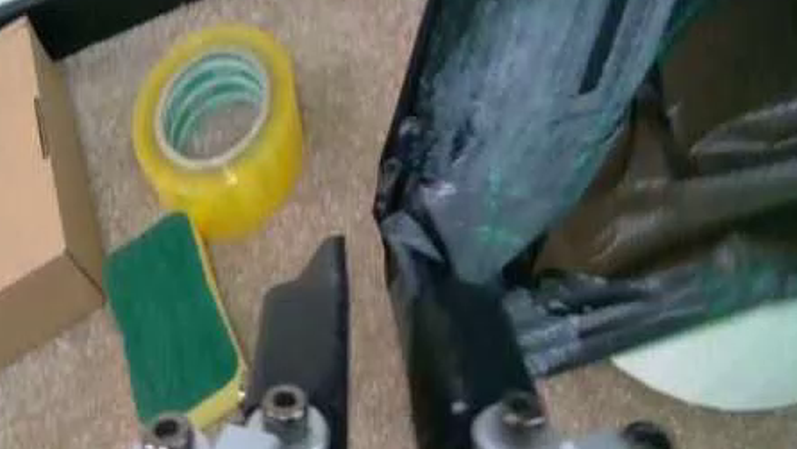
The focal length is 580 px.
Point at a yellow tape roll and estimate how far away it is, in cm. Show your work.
Location: (229, 192)
Edges: (134, 145), (298, 121)
Size in the image = √((298 − 134)² + (145 − 121)²) = 166 px
Actual size ≈ 11.9 cm
Distance from the camera = focal length × actual size / size in the image = 580 × 11.9 / 166 = 41.6 cm
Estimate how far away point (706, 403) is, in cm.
32.1
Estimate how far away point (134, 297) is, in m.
0.39
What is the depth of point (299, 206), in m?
0.43
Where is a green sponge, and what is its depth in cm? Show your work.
Location: (184, 362)
Edges: (123, 336), (224, 311)
Size in the image = √((224 − 123)² + (336 − 311)²) = 104 px
Actual size ≈ 6.8 cm
Distance from the camera = focal length × actual size / size in the image = 580 × 6.8 / 104 = 37.9 cm
